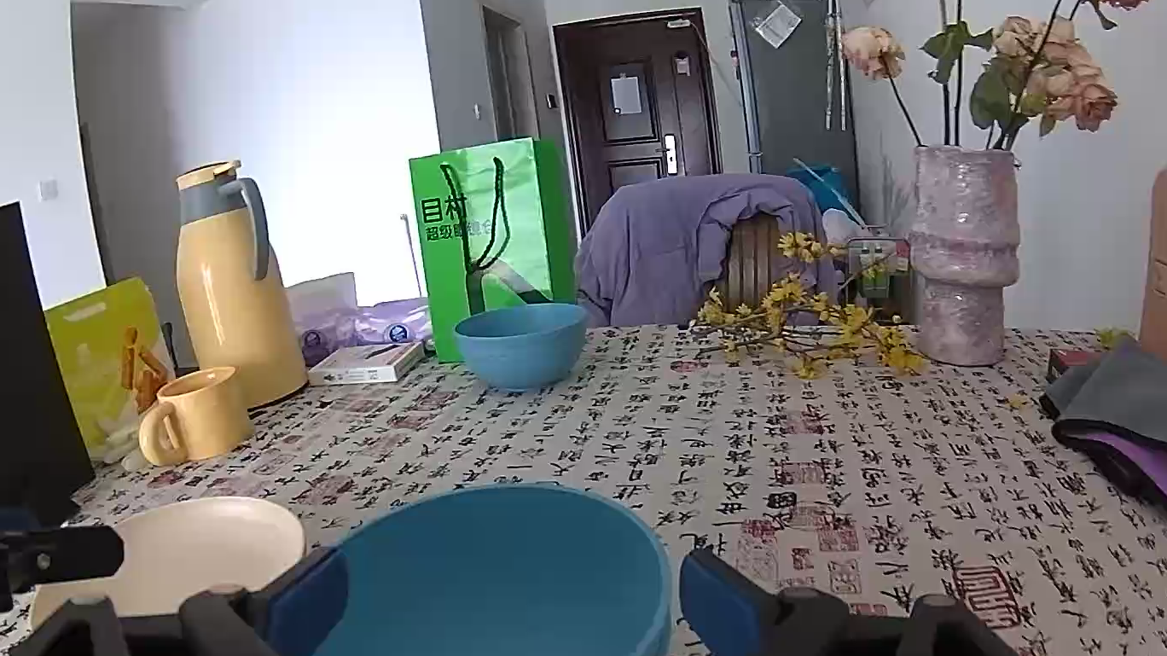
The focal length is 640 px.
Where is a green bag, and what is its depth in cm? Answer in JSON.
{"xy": [492, 206], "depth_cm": 73.7}
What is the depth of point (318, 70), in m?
2.879
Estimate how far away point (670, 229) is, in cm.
131.3
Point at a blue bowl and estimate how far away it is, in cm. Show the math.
Location: (520, 345)
Opposite edges: (460, 352), (583, 342)
Size in the image = sqrt((583 - 460)^2 + (352 - 342)^2) = 123 px
Actual size ≈ 12.9 cm
Depth = focal length * actual size / size in the image = 640 * 12.9 / 123 = 67.1 cm
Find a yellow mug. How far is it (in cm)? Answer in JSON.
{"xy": [198, 418], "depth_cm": 61.2}
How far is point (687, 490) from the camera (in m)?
0.446
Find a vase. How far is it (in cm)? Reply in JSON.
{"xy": [966, 233], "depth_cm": 52.2}
